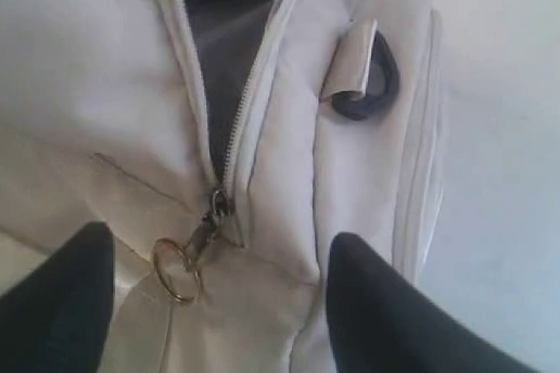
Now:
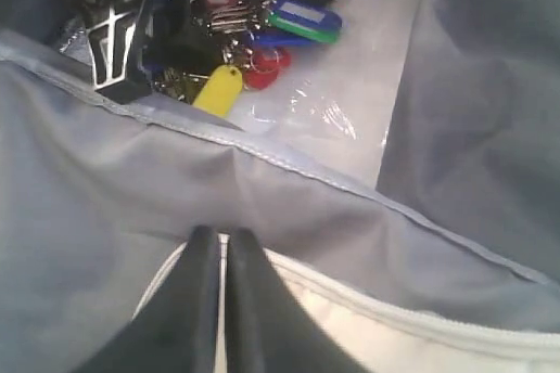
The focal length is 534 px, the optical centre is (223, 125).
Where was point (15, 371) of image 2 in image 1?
out of view
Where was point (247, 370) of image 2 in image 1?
on the gripper
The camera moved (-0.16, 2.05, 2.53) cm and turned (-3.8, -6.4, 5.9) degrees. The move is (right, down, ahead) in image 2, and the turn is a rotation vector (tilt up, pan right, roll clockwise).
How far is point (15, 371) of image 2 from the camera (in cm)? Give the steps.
In image 1: out of view, so can't triangulate
Depth ≈ 29.0 cm
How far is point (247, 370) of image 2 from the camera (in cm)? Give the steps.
In image 1: it moves with the camera, so can't triangulate
Depth ≈ 6.9 cm
